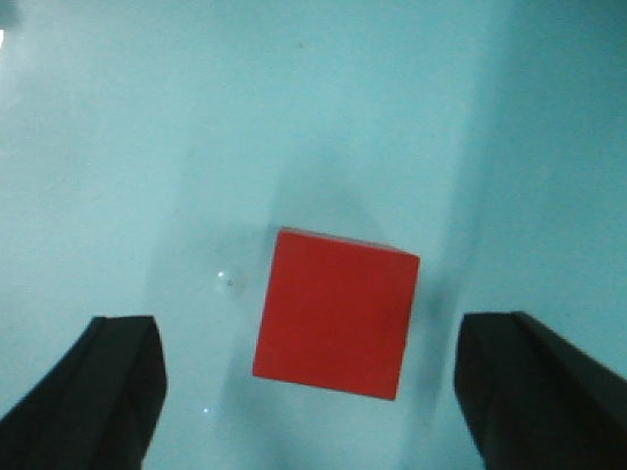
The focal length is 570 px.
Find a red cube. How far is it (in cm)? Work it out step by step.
Position in the image: (341, 293)
Edges: (323, 387), (350, 241)
Apparent size = sqrt((350 - 323)**2 + (387 - 241)**2) = 148 px
True size ~ 3.5 cm
Distance from the camera = focal length * true size / apparent size = 570 * 3.5 / 148 = 13.5 cm
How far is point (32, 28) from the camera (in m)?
0.175
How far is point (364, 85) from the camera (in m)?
0.181
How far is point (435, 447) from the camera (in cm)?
17.8
